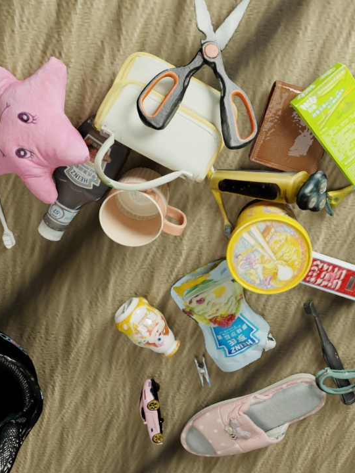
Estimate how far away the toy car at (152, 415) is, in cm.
103.0
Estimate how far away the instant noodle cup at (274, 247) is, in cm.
87.2
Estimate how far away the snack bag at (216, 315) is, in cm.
97.1
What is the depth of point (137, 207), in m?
0.81
